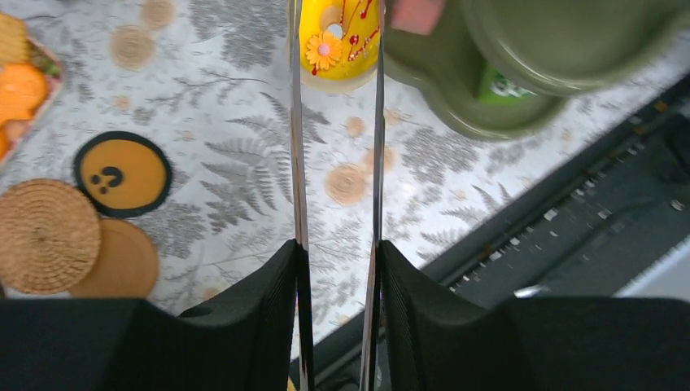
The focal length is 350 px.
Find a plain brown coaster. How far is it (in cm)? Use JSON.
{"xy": [123, 262], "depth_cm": 32.9}
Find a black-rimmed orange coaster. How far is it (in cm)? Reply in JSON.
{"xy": [123, 173], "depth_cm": 32.8}
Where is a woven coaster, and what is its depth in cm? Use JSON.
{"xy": [45, 236], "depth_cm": 31.7}
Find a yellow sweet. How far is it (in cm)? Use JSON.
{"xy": [338, 37], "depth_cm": 19.4}
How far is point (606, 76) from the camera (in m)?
0.218
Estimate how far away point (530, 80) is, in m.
0.216
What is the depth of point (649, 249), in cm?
37.3
